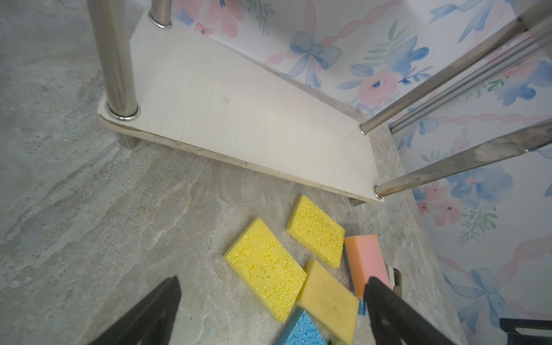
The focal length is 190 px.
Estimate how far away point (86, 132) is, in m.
0.240
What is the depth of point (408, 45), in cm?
49.9
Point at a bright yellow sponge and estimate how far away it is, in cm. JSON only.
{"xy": [257, 256], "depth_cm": 28.1}
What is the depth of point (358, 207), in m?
0.471
